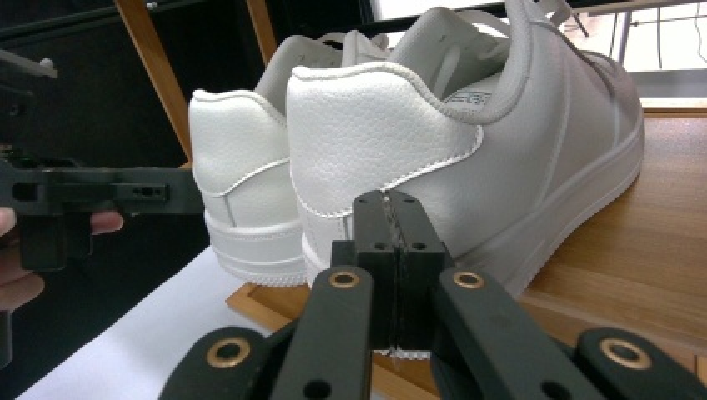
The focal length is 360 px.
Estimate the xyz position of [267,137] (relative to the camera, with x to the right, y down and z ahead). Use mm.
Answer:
(-40, -29, 171)

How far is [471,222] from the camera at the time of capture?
0.419 ft

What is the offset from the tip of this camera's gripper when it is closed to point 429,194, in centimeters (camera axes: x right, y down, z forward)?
(1.6, -0.8, 0.5)

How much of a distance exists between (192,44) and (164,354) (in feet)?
3.852

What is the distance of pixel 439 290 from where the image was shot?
70 mm

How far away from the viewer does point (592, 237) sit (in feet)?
0.587

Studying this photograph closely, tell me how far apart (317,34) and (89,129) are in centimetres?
93.4

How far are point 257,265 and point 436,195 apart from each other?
0.112m

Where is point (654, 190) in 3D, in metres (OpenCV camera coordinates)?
(0.164, -0.005, 0.196)

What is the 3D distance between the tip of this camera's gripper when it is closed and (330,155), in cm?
3.3

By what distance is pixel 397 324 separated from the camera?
81 millimetres

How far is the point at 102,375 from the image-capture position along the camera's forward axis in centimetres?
41.8

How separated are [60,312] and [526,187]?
1367 mm

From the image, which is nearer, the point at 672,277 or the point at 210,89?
the point at 672,277

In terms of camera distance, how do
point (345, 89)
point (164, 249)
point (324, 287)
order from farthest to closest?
point (164, 249) > point (345, 89) > point (324, 287)

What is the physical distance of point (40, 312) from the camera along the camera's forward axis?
3.388ft

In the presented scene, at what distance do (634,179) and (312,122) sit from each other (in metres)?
0.188

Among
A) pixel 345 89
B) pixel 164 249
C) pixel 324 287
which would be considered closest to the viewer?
pixel 324 287

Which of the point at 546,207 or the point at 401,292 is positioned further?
the point at 546,207

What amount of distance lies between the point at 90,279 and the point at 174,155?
0.464 meters

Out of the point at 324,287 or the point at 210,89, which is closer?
the point at 324,287

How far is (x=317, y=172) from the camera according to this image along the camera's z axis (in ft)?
0.444

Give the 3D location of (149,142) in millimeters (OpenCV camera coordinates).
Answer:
(-669, -188, 1186)

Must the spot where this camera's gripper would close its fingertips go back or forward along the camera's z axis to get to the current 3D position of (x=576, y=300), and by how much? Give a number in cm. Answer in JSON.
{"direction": "forward", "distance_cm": 3.9}

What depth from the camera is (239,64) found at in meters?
1.443

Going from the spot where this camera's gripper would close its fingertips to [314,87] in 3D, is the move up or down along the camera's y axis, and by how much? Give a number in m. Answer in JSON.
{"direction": "up", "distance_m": 0.045}

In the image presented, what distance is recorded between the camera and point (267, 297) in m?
0.457
